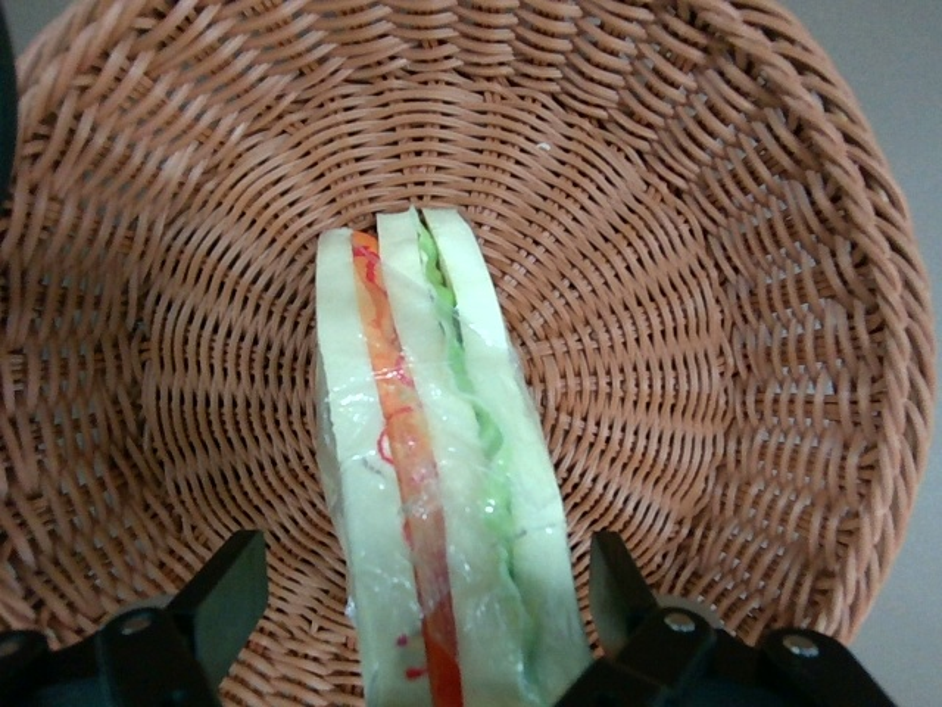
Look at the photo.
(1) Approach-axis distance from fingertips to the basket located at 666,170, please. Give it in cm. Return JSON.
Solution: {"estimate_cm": 5.1}
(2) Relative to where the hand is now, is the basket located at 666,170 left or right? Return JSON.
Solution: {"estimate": "right"}
